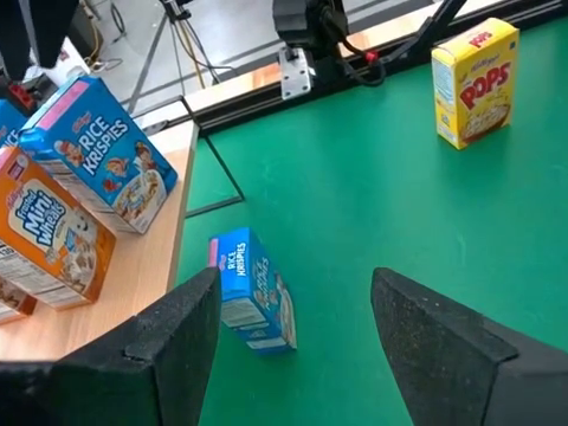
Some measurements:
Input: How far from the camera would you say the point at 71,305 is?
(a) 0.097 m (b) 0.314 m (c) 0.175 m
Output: b
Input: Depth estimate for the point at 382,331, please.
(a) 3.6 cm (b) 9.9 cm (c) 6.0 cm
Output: b
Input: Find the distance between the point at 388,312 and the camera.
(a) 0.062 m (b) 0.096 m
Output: b
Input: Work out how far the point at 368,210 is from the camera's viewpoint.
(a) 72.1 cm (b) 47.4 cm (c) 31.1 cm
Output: b
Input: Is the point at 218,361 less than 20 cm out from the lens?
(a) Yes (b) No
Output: b
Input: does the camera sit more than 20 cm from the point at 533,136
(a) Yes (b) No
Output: a
